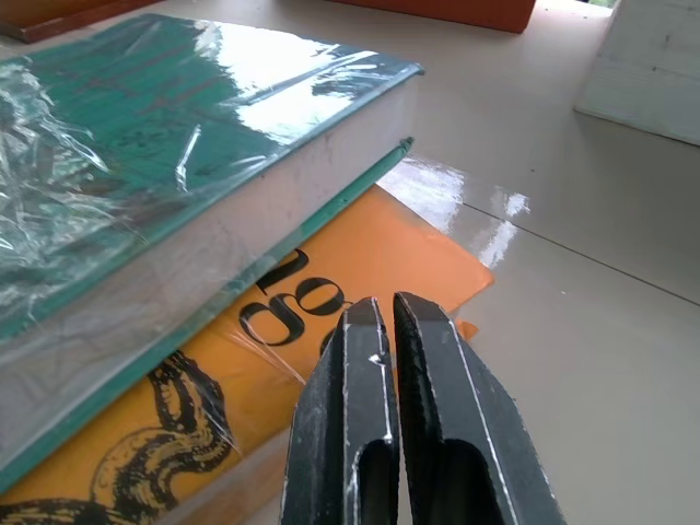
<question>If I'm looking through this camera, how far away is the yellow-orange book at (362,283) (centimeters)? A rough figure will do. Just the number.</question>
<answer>12</answer>
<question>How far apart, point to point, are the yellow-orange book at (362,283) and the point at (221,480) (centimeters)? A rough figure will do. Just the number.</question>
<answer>6</answer>
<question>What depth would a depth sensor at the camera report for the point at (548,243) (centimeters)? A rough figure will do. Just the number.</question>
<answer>19</answer>
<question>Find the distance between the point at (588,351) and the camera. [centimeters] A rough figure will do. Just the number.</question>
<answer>14</answer>
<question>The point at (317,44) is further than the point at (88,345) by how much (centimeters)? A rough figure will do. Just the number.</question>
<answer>8</answer>
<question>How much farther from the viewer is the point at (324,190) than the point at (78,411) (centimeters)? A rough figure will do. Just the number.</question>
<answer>4</answer>
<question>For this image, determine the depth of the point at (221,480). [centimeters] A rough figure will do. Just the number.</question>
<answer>9</answer>
